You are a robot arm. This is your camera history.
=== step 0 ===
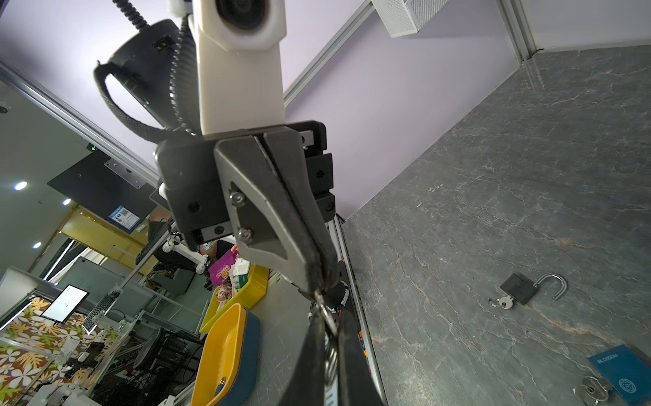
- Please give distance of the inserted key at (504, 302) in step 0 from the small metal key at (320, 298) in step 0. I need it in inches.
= 14.5
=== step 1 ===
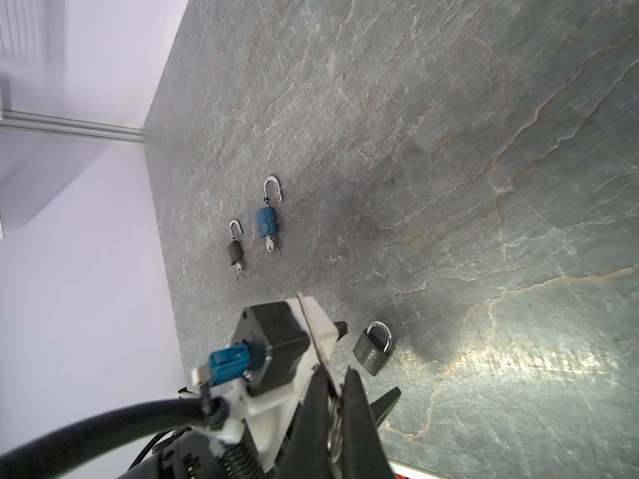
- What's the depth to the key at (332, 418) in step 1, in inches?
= 2.9
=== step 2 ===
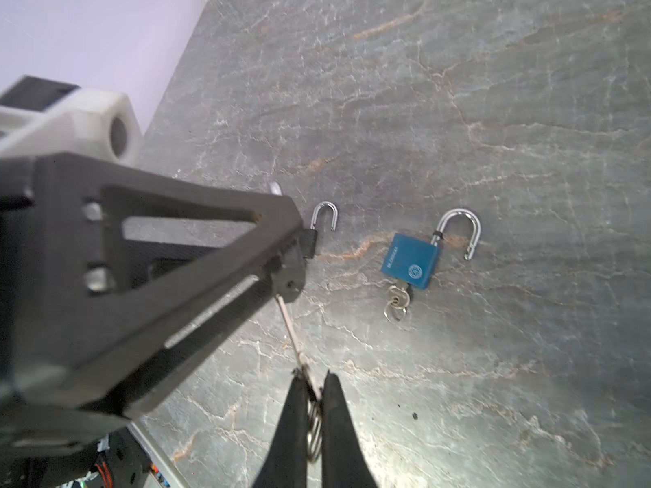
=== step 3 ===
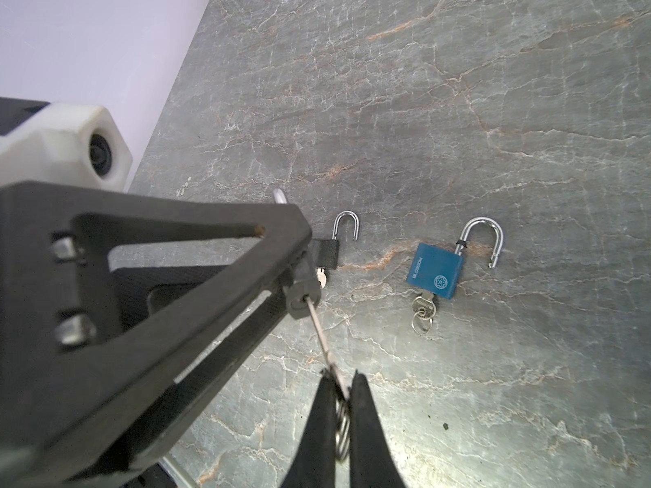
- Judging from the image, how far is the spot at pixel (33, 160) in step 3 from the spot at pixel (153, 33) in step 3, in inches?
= 23.3
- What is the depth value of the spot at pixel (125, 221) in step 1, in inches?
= 31.8
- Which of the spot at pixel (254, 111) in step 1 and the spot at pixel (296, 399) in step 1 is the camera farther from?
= spot at pixel (254, 111) in step 1
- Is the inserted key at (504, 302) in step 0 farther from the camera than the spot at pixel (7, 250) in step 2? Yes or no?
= Yes.
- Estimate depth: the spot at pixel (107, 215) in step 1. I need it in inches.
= 31.0
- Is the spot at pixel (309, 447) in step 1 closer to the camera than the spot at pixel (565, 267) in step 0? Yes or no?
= Yes.
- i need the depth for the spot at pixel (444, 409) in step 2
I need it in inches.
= 8.2
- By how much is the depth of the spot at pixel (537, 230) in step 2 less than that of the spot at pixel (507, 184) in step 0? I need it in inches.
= 9.1
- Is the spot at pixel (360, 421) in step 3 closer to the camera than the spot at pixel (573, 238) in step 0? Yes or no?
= Yes.
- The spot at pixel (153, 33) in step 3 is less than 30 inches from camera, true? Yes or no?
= Yes.
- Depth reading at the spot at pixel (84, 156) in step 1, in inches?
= 31.1
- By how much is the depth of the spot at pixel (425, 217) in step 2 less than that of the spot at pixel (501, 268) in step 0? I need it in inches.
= 4.4
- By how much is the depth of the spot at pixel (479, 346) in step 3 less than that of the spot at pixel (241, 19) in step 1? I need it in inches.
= 7.2
